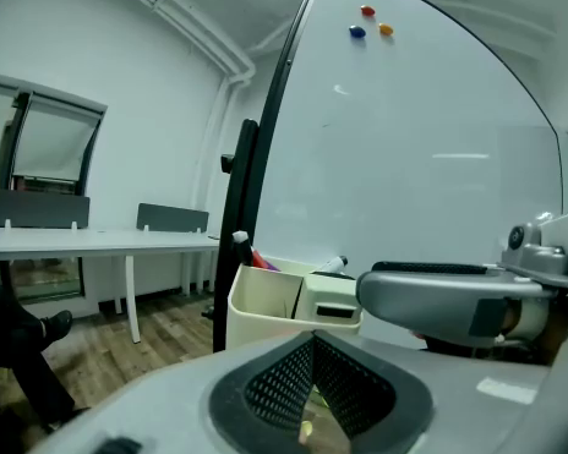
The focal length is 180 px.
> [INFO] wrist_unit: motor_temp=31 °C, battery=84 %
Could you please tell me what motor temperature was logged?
31 °C
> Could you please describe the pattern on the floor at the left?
Wood-grain planks
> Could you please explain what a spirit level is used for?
A spirit level is used to check whether a surface is perfectly horizontal or vertical.
> Pick the farther one: the box at (268, 304) or point (198, 99).
point (198, 99)
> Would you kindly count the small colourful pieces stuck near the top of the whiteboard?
Three
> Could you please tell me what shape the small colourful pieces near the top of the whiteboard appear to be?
Oval
